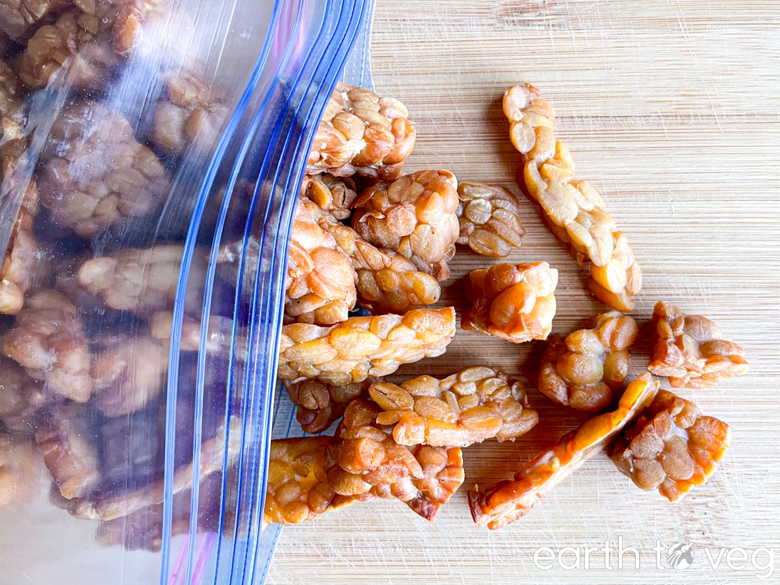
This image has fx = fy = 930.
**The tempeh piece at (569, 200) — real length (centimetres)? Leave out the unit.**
6.2

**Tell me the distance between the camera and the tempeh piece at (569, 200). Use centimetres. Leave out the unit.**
23.0

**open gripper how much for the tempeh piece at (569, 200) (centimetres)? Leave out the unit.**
1.3

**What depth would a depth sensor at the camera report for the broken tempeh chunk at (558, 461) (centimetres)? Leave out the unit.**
22.8

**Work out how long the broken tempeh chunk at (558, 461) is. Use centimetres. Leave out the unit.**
5.6

